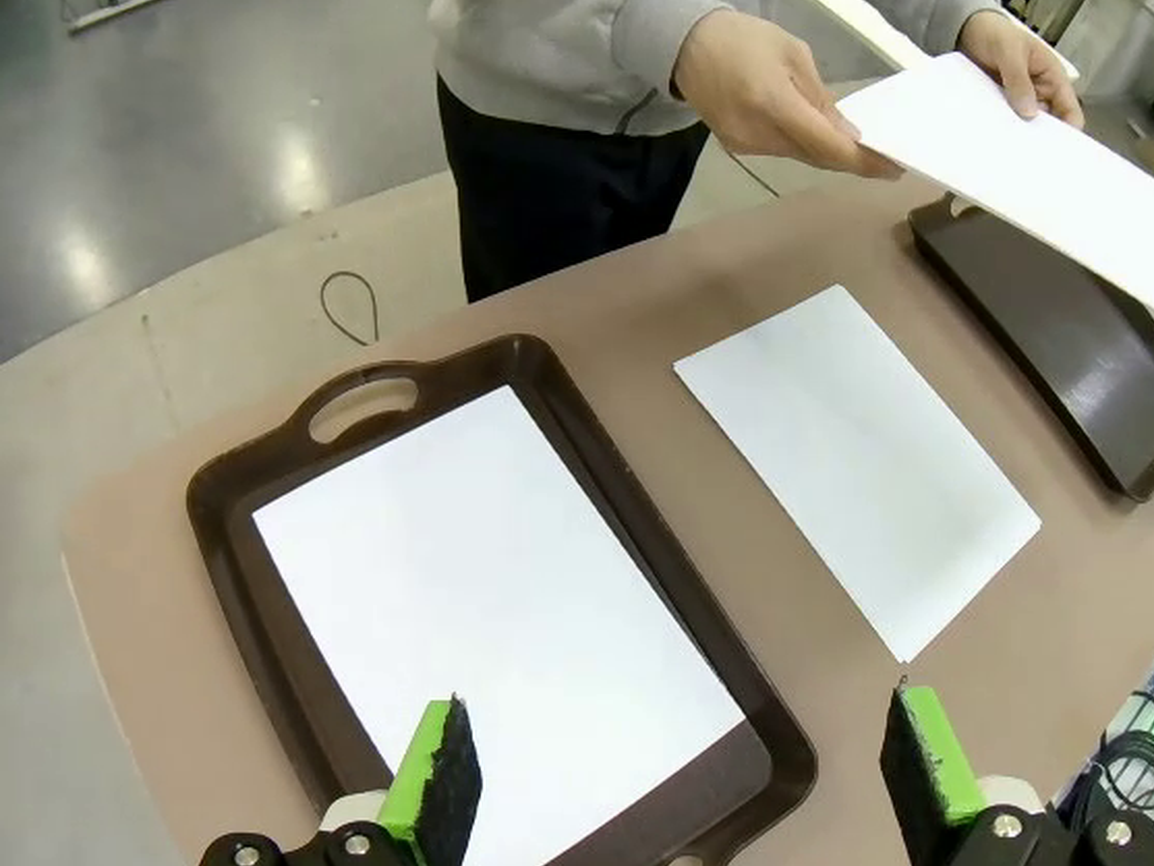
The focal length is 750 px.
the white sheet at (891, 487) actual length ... 30 cm
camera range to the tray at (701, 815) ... 45 cm
